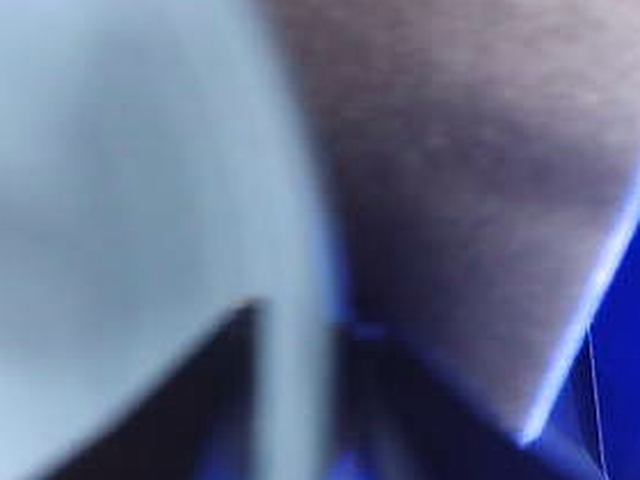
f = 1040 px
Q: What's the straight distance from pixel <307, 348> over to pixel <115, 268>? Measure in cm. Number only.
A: 4.5
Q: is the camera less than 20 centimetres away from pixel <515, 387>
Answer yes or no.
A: Yes.
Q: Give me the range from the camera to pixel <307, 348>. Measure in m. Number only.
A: 0.137
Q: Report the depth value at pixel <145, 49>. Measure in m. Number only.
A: 0.159
